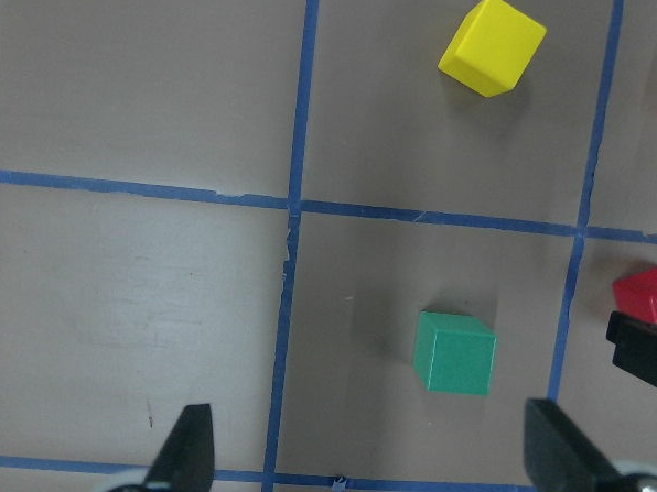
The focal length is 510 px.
end effector tip to the red block distance	0.34 m
